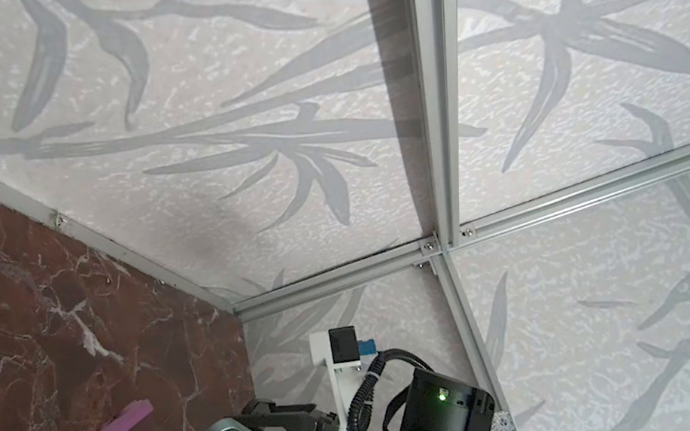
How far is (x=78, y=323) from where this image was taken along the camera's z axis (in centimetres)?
44.5

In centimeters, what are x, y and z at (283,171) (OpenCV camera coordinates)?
(-7.6, -4.8, 59.1)

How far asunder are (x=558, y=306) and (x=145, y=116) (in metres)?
0.692

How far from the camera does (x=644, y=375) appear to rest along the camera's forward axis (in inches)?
32.03

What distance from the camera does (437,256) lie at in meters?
0.895

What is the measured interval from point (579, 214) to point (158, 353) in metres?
0.690

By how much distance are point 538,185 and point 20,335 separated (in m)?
0.744

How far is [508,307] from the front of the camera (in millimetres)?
874

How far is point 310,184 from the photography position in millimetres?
640

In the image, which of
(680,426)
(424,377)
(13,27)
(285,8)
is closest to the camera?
(13,27)

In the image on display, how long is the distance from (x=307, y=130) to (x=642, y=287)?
596mm

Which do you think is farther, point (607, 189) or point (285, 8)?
point (607, 189)

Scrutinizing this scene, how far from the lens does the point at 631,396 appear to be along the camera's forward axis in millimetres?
807

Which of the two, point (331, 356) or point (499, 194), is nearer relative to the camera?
point (331, 356)

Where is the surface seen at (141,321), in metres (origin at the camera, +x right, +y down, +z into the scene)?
(-0.240, 0.117, 0.557)

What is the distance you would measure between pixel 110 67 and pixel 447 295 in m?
0.646

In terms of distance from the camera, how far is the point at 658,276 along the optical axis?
0.853 metres

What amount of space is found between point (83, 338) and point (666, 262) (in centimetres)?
82.5

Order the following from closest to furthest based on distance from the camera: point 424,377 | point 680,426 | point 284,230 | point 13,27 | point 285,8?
point 13,27 → point 285,8 → point 424,377 → point 284,230 → point 680,426

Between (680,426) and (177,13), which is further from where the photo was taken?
(680,426)

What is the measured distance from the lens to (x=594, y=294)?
2.819 feet

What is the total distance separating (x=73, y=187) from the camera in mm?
475

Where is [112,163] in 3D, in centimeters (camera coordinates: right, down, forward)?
(-23.1, -4.8, 46.9)
